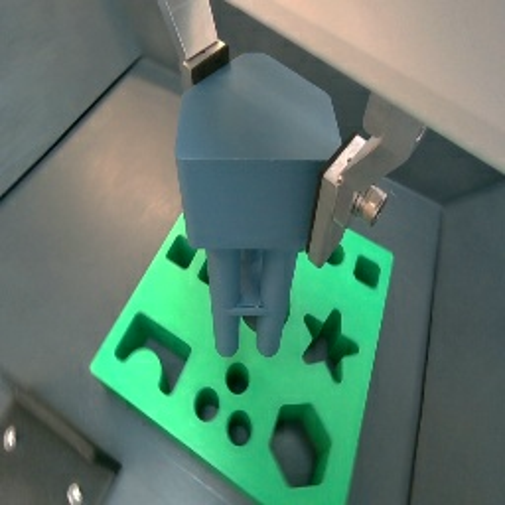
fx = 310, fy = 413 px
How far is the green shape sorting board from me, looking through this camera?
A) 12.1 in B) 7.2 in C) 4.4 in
A
